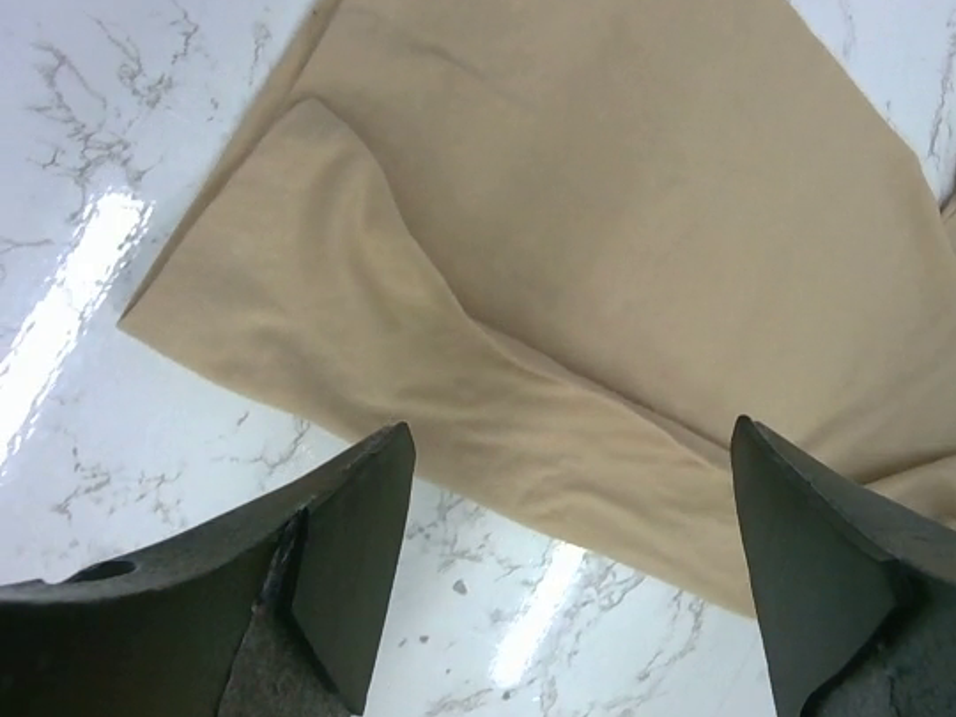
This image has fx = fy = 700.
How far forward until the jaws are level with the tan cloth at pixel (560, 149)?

0.223 m.

